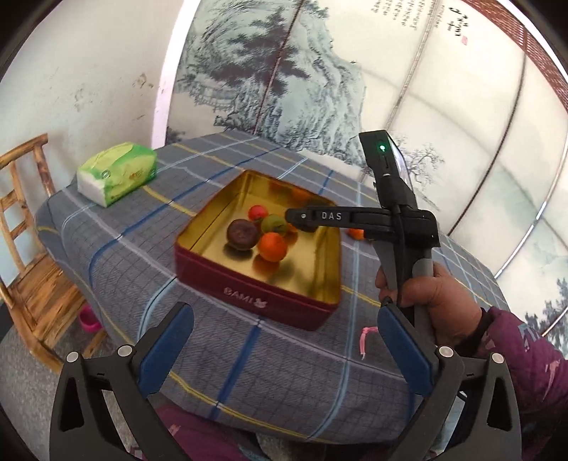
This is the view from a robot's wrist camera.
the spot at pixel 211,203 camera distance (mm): 271
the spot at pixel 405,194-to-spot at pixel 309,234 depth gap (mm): 207
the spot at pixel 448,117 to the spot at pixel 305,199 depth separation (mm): 191
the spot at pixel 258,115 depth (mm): 796
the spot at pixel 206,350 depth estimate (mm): 172
